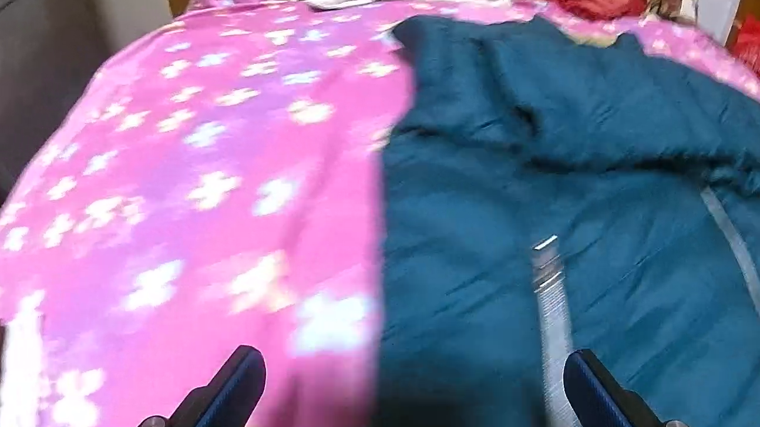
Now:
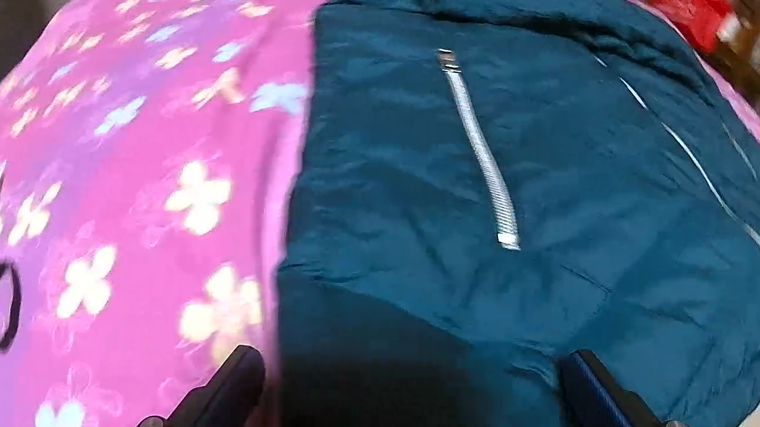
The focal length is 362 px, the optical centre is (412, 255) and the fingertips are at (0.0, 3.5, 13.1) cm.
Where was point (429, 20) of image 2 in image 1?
[521, 169]
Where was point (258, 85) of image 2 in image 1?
[309, 290]
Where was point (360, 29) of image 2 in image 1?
[437, 187]
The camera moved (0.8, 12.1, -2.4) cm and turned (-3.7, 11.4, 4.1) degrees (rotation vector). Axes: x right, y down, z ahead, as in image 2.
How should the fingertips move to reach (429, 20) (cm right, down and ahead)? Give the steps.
In image 1: (521, 169)
Lens distortion: too large to triangulate
Depth by eye ≈ 25.3 cm
Right of the camera ≈ 1.3 cm
Down from the camera ≈ -19.3 cm
Offset = (right, down, depth) - fingertips = (1.3, -19.3, 25.3) - (0.0, 3.5, 13.1) = (1.3, -22.8, 12.2) cm
Between the fingers? no
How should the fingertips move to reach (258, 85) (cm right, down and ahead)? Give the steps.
In image 1: (309, 290)
Lens distortion: too large to triangulate
Depth by eye ≈ 20.6 cm
Right of the camera ≈ -10.2 cm
Down from the camera ≈ -11.3 cm
Offset = (right, down, depth) - fingertips = (-10.2, -11.3, 20.6) - (0.0, 3.5, 13.1) = (-10.2, -14.8, 7.5) cm
Between the fingers? no
